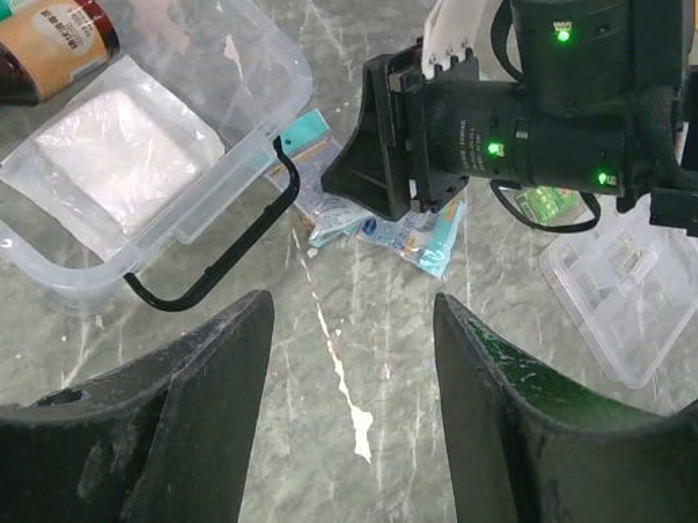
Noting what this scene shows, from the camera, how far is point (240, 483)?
0.116m

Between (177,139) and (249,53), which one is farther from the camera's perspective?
(177,139)

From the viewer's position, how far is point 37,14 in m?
0.296

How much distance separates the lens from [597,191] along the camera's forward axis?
265mm

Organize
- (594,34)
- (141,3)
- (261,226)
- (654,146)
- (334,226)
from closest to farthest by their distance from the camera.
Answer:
(594,34) < (654,146) < (261,226) < (141,3) < (334,226)

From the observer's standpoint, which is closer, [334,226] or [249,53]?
[249,53]

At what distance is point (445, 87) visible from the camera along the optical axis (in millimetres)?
297

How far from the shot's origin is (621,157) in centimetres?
24.3

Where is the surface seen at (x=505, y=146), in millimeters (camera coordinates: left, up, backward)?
(-84, 62, -277)

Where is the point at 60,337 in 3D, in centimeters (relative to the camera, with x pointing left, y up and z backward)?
(16.4, -4.3, -30.8)

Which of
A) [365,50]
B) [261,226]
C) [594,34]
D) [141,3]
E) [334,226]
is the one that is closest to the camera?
[594,34]

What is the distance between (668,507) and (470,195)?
0.442m

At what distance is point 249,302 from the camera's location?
13.5 centimetres

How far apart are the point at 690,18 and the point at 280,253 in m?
0.271

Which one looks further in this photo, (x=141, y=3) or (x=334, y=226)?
(x=334, y=226)

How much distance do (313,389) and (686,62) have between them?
0.930ft

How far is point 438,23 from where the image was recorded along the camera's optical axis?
276 millimetres

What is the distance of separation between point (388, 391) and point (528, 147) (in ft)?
0.669

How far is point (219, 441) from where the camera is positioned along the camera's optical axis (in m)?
0.099

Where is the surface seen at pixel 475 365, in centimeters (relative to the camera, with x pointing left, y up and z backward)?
(-2.2, -1.8, -9.1)

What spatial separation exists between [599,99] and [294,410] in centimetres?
26.0

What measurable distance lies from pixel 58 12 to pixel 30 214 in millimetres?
117

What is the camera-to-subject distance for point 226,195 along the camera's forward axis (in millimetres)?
246
